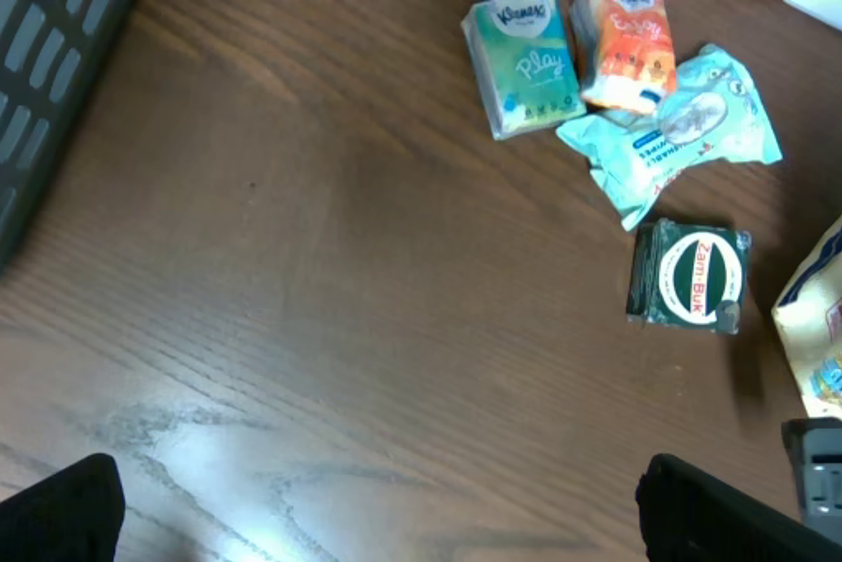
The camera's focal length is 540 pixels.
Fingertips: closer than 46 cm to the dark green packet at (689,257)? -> yes
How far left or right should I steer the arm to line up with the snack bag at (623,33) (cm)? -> 13.4 cm right
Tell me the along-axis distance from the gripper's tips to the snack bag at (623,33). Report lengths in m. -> 0.252 m
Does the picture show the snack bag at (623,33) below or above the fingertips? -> above
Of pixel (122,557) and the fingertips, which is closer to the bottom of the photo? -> pixel (122,557)
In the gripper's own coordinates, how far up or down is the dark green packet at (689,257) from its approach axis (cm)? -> 4.8 cm down
